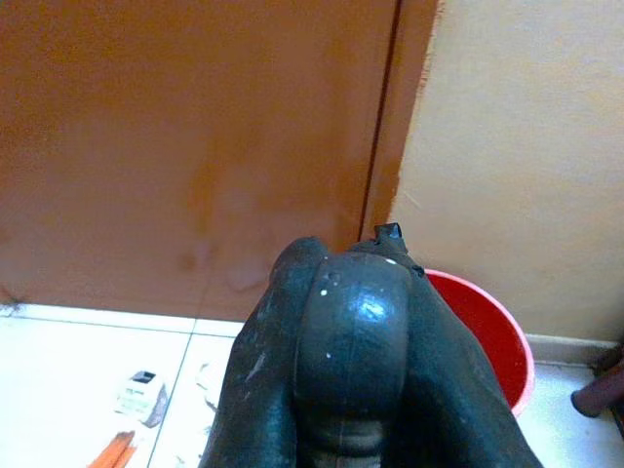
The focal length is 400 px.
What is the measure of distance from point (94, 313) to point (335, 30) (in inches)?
31.81

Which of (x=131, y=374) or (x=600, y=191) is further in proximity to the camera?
(x=131, y=374)

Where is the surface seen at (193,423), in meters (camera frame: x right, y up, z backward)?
(-0.221, -0.366, -0.745)

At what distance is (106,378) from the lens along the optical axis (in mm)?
801

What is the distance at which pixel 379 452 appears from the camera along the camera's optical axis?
0.060 m

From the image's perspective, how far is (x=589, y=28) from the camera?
1.318 feet

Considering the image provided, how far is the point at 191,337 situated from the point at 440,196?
0.602 m

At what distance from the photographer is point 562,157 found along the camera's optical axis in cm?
50.8

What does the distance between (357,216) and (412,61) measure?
0.850 ft

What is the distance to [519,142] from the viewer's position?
0.500m

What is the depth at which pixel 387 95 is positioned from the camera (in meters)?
0.476

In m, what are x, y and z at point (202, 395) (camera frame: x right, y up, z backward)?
(-0.215, -0.328, -0.781)

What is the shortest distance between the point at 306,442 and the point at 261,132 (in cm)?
50.8

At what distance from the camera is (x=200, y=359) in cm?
83.2

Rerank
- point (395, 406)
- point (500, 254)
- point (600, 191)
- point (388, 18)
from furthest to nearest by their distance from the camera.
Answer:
point (500, 254)
point (600, 191)
point (388, 18)
point (395, 406)

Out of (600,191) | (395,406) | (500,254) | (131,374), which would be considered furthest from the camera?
(131,374)

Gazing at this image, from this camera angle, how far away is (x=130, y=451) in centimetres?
70.8

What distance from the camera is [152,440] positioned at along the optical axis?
0.726m

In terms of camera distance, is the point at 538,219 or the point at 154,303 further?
the point at 154,303

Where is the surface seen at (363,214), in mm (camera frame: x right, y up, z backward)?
(81, 22, -628)

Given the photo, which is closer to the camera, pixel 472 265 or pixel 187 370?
pixel 472 265

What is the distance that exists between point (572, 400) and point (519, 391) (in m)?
0.385

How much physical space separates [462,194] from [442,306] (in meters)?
0.539
